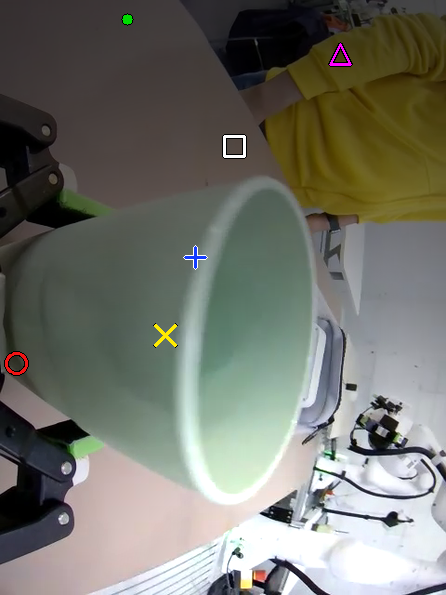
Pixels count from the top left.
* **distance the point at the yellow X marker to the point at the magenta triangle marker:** 561 millimetres
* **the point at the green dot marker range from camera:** 215 millimetres
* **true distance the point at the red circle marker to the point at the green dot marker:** 292 millimetres
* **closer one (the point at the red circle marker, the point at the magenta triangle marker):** The point at the red circle marker
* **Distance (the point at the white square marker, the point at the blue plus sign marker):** 384 millimetres
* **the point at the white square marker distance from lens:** 389 millimetres
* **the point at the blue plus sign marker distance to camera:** 51 millimetres
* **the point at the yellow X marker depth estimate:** 50 millimetres
